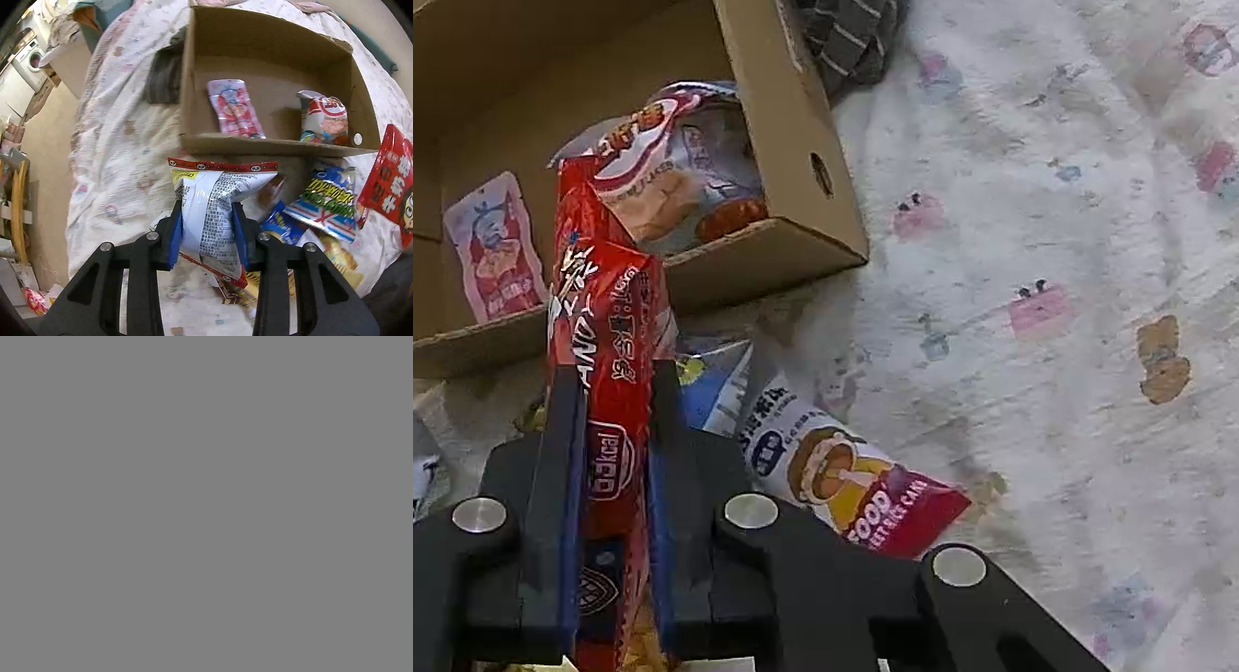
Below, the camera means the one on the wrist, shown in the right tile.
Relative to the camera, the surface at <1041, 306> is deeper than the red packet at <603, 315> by 5.0 inches.
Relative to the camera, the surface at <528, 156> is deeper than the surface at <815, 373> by 3.8 inches.
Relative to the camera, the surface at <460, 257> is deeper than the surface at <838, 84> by 2.9 inches.
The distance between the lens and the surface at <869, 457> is 9.2 inches.
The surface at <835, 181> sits 10.6 inches from the camera.
